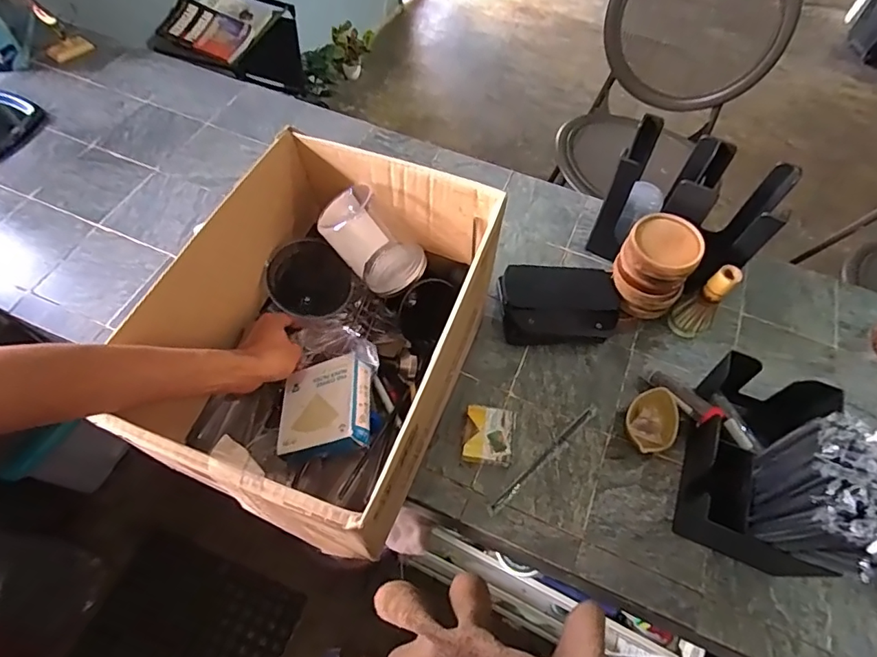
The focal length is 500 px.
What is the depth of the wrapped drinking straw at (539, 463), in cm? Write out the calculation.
Opposite edges: (594, 406), (490, 513)
True size ≈ 20.1 cm
Apparent size = √((594 - 490)² + (513 - 406)²) = 149 px
Depth = focal length × true size / apparent size = 500 × 20.1 / 149 = 67.4 cm
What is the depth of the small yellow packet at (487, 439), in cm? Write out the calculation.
Opposite edges: (491, 407), (485, 463)
True size ≈ 7.5 cm
Apparent size = √((491 - 485)² + (463 - 407)²) = 56 px
Depth = focal length × true size / apparent size = 500 × 7.5 / 56 = 67.0 cm
